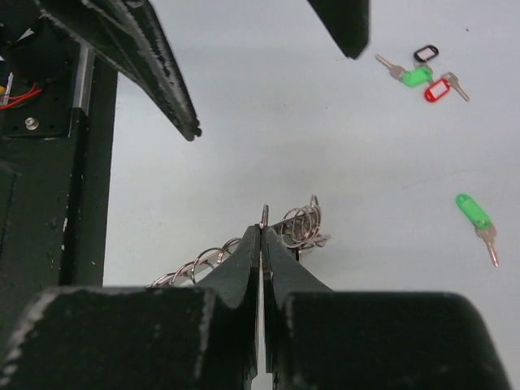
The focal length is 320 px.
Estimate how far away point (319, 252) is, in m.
0.35
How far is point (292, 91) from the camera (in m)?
0.43
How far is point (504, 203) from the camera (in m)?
0.39
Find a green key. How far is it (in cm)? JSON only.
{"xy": [474, 211], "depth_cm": 38.0}
